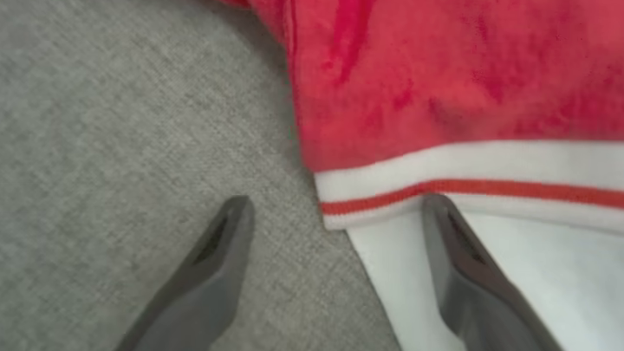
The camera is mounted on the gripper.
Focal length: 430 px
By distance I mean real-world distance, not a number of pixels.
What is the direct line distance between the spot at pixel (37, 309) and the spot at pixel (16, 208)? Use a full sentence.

Going straight from the spot at pixel (37, 309) to the spot at pixel (16, 208) covers 0.8 in.

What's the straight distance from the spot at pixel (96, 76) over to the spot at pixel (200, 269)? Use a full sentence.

As the crow flies, the spot at pixel (96, 76) to the spot at pixel (200, 269) is 2.0 in.

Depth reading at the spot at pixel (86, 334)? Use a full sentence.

The camera's distance to the spot at pixel (86, 334) comes out to 3.4 in.

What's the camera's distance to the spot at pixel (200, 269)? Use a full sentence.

Seen from the camera, the spot at pixel (200, 269) lies at a depth of 3.2 in.

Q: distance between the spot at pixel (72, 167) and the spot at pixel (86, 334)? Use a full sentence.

Going straight from the spot at pixel (72, 167) to the spot at pixel (86, 334) covers 1.4 in.

